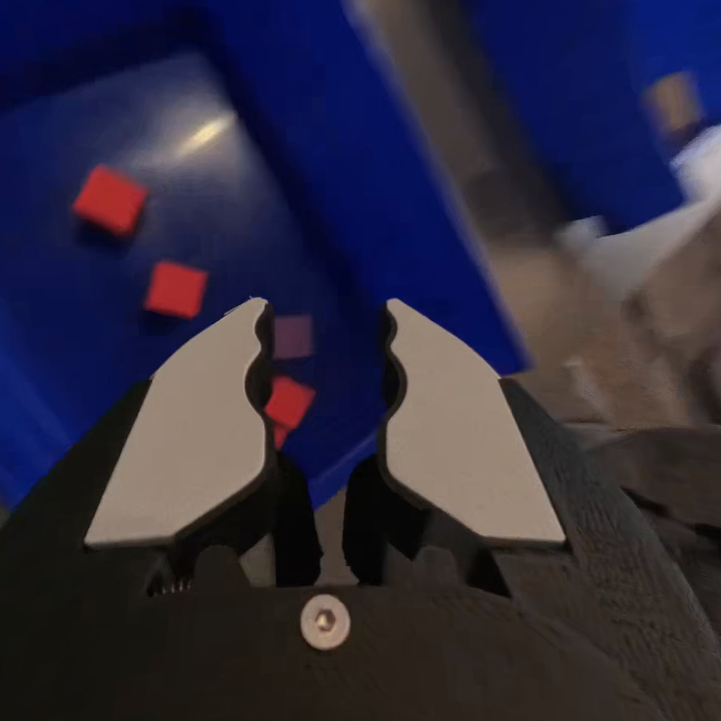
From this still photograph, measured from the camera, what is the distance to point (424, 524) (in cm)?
7.0

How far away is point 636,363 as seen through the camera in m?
1.64

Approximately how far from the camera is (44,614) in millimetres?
53

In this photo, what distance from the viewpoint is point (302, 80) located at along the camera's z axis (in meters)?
0.21

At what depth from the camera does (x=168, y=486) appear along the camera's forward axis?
69 millimetres

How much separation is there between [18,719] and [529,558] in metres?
0.06

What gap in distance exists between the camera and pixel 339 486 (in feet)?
0.77

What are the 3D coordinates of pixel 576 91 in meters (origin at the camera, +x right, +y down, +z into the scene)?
(0.152, -0.195, 0.300)

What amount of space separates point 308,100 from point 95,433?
0.21m

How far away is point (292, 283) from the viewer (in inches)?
10.41

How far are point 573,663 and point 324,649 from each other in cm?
2.8

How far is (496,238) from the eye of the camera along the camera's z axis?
1.130 ft

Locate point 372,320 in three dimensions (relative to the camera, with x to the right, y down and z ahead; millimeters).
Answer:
(6, -29, 293)

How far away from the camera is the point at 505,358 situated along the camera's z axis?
0.766 ft

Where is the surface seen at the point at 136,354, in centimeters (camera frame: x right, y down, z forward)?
(-12.8, -0.4, 22.5)
